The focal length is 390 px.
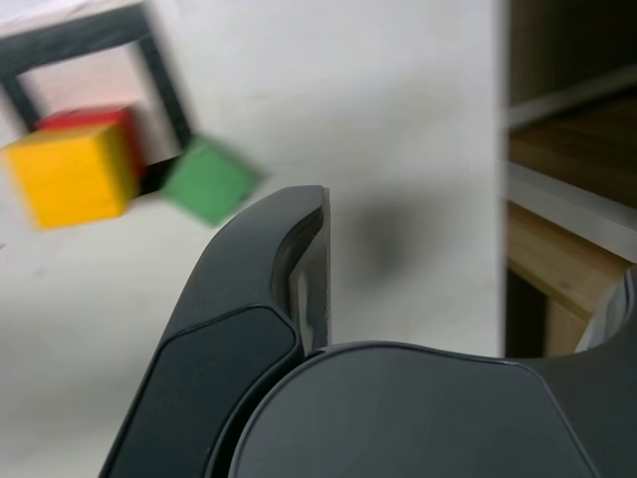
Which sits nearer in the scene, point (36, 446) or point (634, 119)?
point (36, 446)

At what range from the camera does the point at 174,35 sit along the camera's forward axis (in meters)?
0.236

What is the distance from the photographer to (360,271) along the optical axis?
346 mm

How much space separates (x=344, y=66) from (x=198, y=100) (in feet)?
0.338

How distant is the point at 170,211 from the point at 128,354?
129mm

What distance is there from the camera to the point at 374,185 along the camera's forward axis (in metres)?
0.315

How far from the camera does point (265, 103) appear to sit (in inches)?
10.49

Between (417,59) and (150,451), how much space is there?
0.968ft

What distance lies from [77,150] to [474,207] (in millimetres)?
307

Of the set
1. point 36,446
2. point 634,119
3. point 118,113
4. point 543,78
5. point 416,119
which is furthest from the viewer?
point 543,78

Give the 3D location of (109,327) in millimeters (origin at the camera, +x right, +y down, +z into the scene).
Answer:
(-161, 69, 303)

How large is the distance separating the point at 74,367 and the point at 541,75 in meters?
1.258

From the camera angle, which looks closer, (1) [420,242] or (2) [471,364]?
(2) [471,364]

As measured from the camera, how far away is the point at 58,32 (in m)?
0.220

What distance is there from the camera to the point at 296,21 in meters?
0.251

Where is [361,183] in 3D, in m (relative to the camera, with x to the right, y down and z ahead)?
(0.037, -0.045, 0.311)

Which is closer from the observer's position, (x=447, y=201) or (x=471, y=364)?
(x=471, y=364)

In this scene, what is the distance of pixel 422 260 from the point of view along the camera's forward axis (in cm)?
36.0

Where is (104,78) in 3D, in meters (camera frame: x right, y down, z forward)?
(-0.129, -0.099, 0.235)

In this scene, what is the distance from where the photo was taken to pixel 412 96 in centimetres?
29.3

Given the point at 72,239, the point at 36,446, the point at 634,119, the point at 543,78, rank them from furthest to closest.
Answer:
the point at 543,78 → the point at 634,119 → the point at 36,446 → the point at 72,239

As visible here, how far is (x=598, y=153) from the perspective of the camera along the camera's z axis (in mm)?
922

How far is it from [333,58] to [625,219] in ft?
2.464
